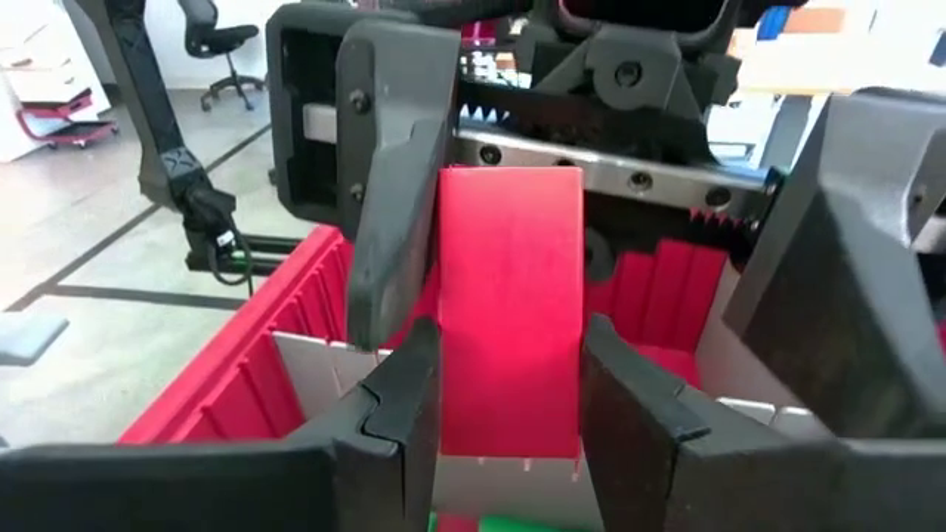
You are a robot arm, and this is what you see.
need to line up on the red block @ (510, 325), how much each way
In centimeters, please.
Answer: 0.2cm to the left, then 0.7cm up.
